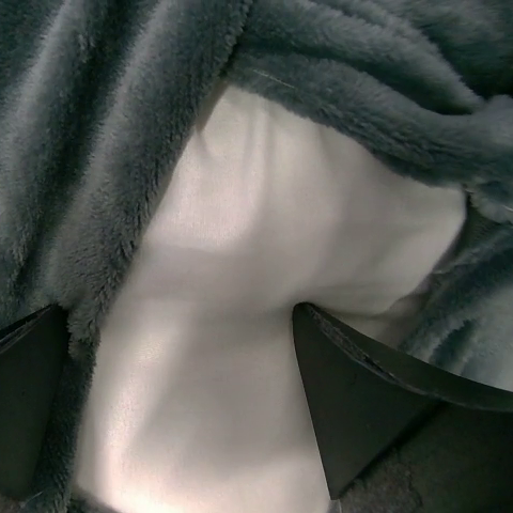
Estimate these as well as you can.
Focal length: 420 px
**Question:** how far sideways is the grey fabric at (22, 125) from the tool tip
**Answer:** 5.0 centimeters left

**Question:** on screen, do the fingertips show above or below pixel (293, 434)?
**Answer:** above

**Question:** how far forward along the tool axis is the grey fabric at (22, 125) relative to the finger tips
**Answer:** 3.5 centimeters

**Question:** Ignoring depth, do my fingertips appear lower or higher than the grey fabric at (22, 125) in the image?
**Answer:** lower

